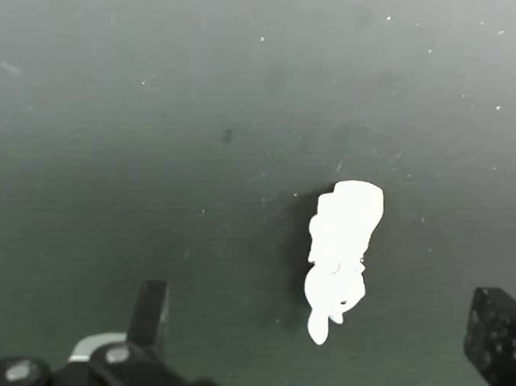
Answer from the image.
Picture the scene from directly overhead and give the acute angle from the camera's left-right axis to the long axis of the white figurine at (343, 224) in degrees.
81
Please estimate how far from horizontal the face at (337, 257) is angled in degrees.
14
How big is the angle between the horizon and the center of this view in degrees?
68
